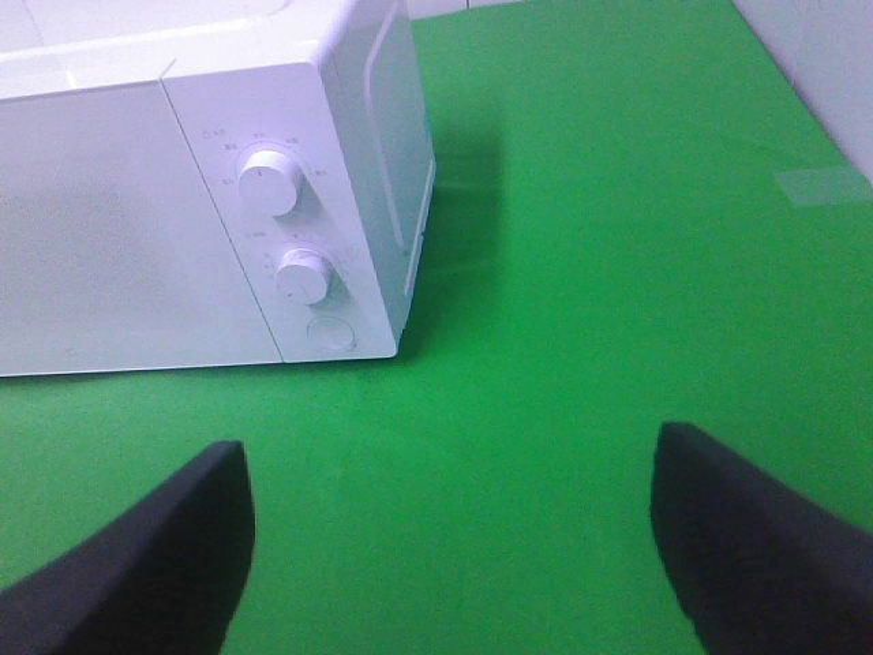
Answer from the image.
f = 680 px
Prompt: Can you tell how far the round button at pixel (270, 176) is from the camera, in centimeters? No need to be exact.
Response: Roughly 41 cm

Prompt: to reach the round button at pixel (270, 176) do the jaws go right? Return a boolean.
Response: False

